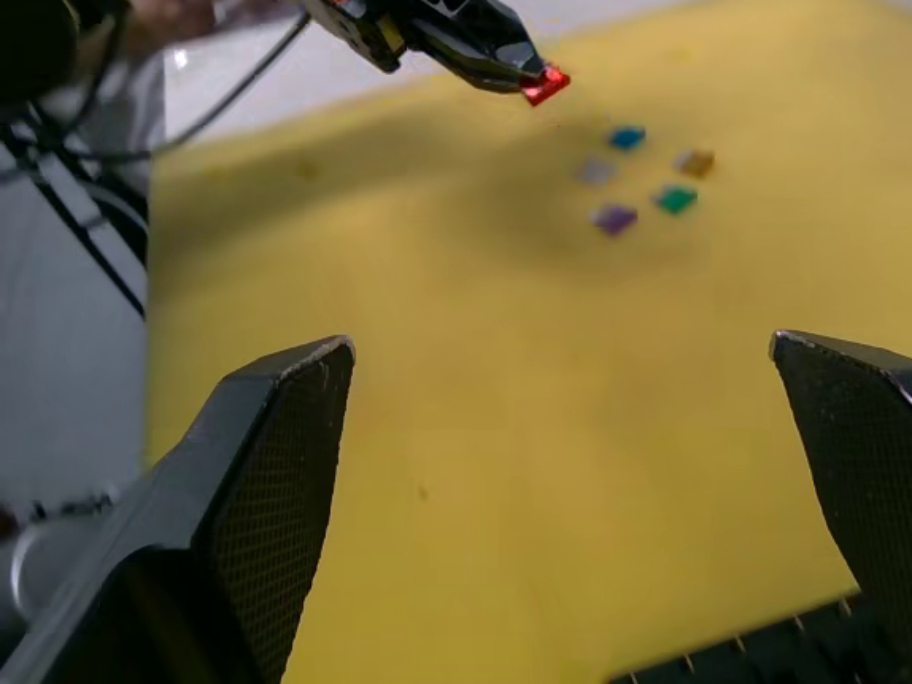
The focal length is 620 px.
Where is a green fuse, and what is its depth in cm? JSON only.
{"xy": [672, 199], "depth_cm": 31.2}
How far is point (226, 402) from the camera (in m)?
0.070
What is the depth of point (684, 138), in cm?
34.7
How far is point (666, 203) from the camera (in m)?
0.310
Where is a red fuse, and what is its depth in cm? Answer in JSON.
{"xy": [537, 88], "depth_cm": 26.4}
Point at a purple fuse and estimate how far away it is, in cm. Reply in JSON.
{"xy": [612, 216], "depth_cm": 30.7}
